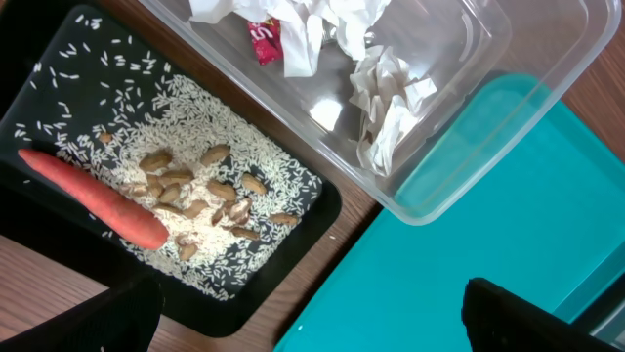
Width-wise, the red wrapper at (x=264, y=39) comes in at 2.0 cm.
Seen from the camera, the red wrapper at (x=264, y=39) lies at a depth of 22.7 cm.
